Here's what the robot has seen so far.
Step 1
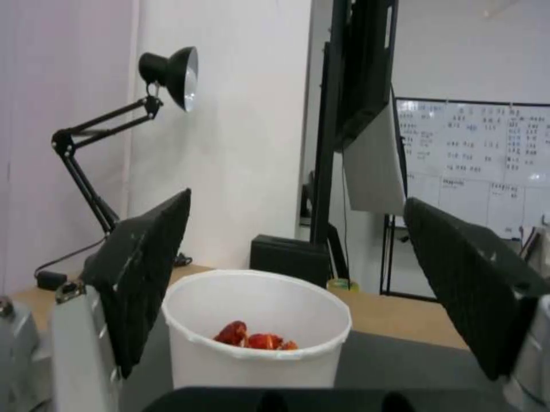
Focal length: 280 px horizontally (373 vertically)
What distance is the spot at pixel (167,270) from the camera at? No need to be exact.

approx. 0.1 metres

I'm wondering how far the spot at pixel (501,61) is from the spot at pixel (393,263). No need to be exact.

approx. 1.8 metres

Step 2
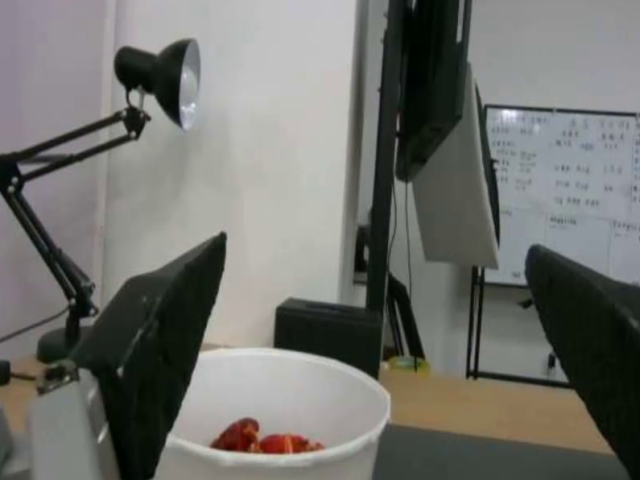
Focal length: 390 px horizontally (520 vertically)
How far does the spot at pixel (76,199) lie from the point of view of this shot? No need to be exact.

approx. 0.9 metres

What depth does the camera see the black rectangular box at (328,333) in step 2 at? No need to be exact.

approx. 0.7 metres

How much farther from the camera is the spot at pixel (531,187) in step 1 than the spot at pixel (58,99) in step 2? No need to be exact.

1.8 metres

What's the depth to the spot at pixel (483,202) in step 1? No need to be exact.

approx. 2.7 metres

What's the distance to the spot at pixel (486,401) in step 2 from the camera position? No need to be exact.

approx. 0.7 metres

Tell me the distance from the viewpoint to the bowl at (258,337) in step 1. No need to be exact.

approx. 0.4 metres

